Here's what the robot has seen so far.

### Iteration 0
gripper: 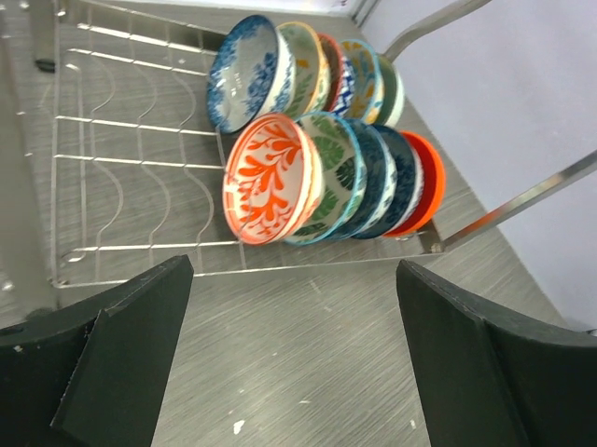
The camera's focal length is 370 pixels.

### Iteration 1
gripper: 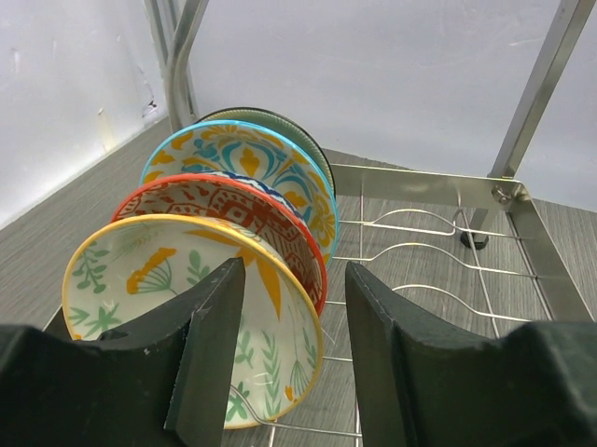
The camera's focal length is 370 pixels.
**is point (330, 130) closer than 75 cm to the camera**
yes

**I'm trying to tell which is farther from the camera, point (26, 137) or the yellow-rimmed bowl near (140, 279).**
point (26, 137)

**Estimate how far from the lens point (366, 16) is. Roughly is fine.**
41 cm

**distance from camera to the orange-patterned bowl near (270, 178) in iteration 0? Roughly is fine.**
36 cm

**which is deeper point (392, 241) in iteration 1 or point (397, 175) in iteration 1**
point (392, 241) in iteration 1

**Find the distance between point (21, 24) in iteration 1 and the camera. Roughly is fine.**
34 cm

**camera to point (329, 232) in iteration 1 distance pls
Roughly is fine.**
21 cm

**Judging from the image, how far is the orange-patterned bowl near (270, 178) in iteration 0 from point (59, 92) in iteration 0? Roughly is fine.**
23 cm

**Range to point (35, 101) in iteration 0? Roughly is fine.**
35 cm

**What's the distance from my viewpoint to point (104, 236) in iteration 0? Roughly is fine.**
32 cm

